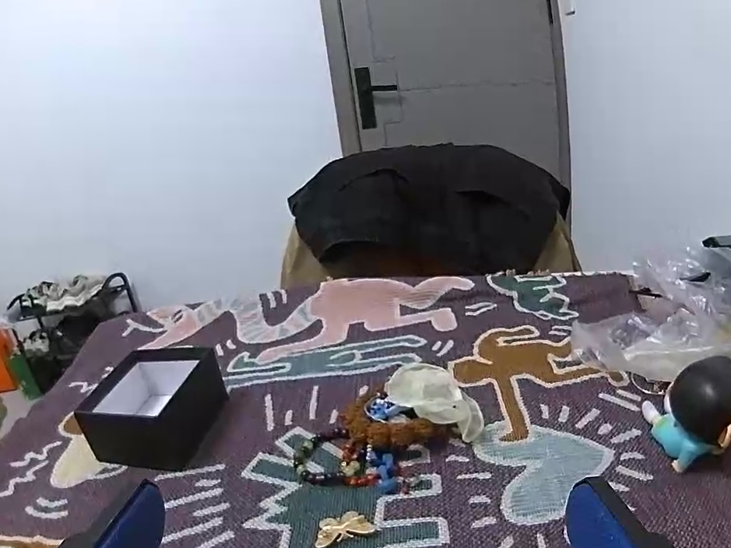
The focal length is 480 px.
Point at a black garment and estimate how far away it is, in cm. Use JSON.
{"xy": [462, 208], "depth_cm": 79.2}
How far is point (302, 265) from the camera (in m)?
0.826
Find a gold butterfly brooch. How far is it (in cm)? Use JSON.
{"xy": [353, 524], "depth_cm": 31.5}
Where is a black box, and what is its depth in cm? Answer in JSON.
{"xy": [184, 391], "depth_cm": 40.3}
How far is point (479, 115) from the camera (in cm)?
165.0
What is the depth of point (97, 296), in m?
1.812
